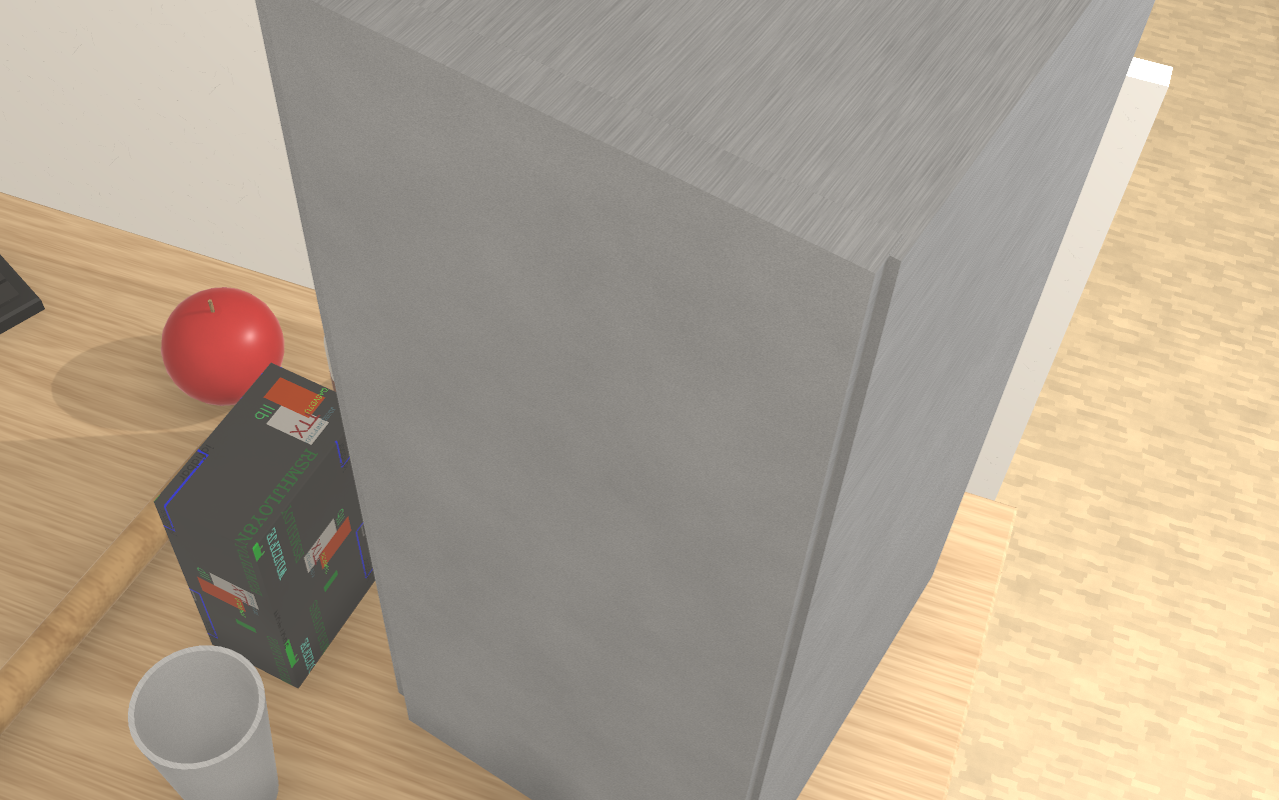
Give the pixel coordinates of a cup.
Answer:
(205, 724)

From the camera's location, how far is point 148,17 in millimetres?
1248

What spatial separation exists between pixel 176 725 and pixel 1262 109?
219.6 centimetres

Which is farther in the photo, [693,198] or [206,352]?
[206,352]

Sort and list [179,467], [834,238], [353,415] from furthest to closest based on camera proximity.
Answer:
1. [179,467]
2. [353,415]
3. [834,238]

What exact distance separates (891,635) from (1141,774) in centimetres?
103.1

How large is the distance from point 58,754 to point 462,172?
550 millimetres

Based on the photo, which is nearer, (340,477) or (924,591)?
(340,477)

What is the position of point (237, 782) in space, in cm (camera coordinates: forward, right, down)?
(77.4, -20.7, 19.6)

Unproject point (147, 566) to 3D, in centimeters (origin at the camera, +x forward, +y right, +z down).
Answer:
(93.0, -30.4, 10.3)

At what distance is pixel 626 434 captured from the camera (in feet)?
1.694

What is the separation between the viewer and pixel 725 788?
26.82 inches

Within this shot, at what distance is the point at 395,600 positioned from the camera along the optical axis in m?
0.753

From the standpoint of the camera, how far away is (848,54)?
1.449ft

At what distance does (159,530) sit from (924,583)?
46.9cm

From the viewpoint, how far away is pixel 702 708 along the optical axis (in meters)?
0.636

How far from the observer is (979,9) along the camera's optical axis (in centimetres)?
45.6

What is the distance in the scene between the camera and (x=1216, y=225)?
2313 mm
